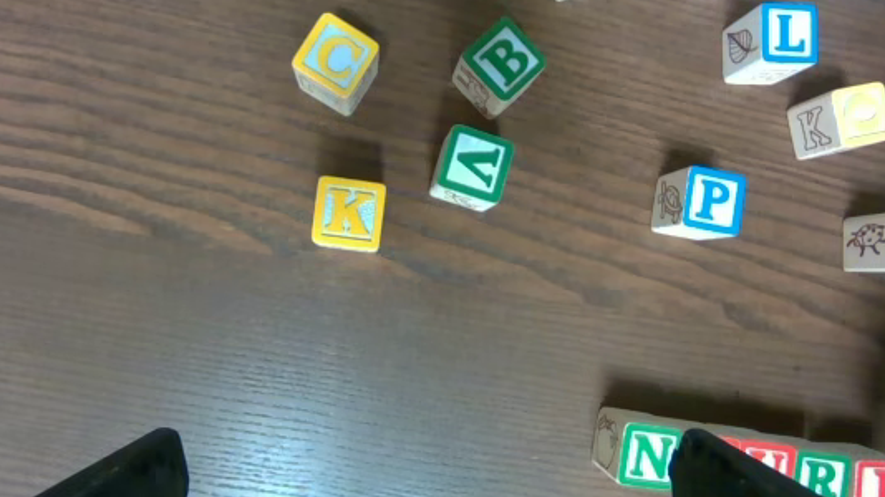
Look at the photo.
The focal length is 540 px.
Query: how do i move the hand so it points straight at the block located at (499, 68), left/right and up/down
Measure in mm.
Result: 35 mm right, 46 mm up
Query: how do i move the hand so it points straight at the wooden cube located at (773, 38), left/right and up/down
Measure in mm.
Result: 172 mm right, 59 mm up
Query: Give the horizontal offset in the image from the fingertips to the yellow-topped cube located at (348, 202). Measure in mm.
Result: 33 mm left
